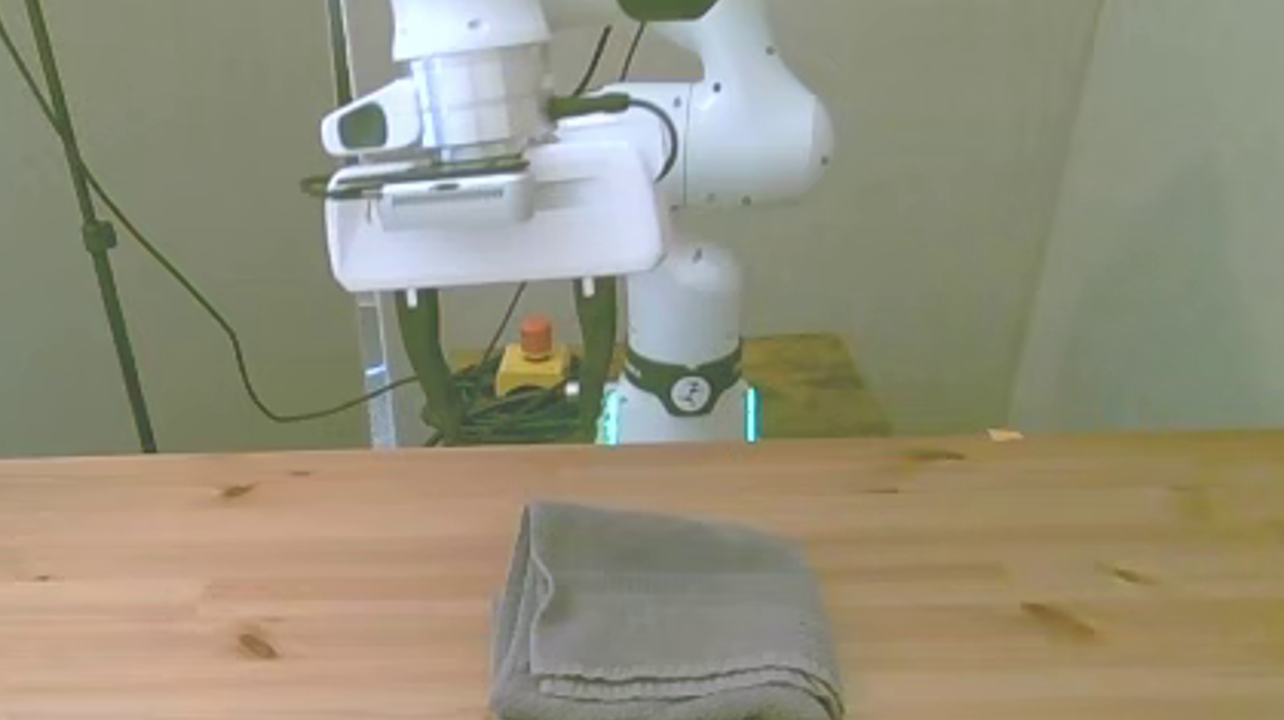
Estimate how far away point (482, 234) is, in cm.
69.0
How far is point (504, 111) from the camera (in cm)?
64.3
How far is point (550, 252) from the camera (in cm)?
68.2
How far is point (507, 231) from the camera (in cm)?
68.5
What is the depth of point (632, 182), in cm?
65.3
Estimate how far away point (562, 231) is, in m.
0.68
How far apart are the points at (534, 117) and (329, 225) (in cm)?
13.9
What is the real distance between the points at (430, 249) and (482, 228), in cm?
3.5
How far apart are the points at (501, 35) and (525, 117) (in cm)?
4.3
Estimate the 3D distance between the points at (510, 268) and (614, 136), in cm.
9.4
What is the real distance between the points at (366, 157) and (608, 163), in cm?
13.8
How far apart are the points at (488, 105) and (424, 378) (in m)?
0.17
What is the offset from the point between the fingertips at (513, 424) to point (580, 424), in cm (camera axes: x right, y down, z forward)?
4.0, 0.2, -2.6
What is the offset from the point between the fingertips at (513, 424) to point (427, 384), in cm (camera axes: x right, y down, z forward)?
-5.3, -2.4, -0.5
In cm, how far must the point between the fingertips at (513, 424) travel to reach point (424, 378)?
6.2
